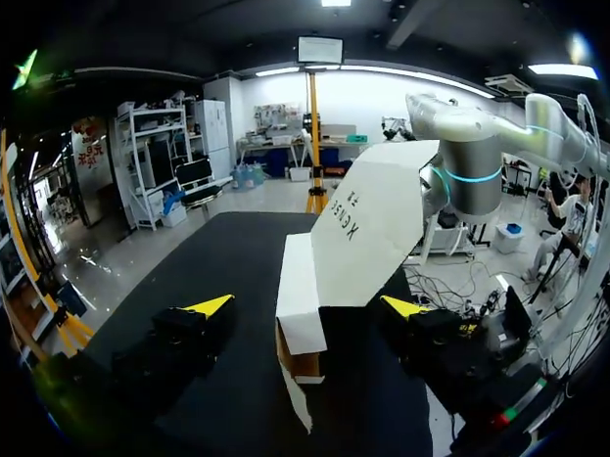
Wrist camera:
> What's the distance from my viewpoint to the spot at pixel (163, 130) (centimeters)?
Roughly 235.6 centimeters.
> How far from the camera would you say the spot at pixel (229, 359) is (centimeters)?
Roughly 27.7 centimeters.
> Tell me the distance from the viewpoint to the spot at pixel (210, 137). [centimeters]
Roughly 351.6 centimeters.
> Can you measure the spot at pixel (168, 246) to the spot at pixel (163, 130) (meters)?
Roughly 1.814 meters.
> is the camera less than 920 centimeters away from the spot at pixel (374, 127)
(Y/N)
Y.
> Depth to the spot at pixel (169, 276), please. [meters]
Roughly 0.466 meters.
